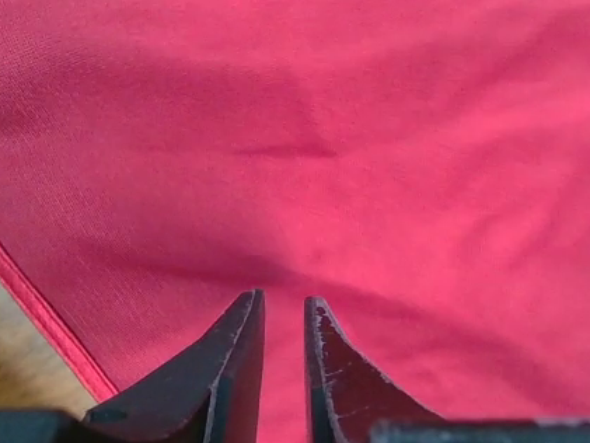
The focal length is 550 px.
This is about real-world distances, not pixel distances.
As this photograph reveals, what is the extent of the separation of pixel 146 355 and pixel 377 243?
0.268 feet

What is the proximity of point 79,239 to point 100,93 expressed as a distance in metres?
0.042

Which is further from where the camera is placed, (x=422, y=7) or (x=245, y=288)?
(x=245, y=288)

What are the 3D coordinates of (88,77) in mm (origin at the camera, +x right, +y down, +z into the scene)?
(-51, -36, 137)

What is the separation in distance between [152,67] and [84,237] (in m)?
0.052

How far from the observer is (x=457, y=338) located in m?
0.196

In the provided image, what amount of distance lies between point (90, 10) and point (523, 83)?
0.118 meters

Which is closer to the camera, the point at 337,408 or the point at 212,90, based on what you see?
the point at 337,408

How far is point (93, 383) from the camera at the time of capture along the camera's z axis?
0.177 metres

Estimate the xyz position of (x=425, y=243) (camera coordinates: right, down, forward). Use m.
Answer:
(0.042, 0.007, 0.175)

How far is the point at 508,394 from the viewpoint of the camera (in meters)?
0.214

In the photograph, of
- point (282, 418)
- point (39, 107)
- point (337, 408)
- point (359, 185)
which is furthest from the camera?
point (282, 418)

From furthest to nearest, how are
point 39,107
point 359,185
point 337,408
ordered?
point 359,185
point 39,107
point 337,408

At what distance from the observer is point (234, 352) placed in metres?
0.111

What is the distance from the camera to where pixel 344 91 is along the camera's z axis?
148 millimetres

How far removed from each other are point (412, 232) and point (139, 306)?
0.287 ft

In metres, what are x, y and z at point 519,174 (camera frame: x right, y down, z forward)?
(0.070, -0.015, 0.169)

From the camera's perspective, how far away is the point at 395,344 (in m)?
0.192

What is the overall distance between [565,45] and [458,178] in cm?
4.8

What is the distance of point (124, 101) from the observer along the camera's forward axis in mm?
141

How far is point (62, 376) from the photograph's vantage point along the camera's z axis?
0.573ft

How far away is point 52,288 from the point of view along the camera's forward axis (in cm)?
16.0

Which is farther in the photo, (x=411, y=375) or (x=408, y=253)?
(x=411, y=375)
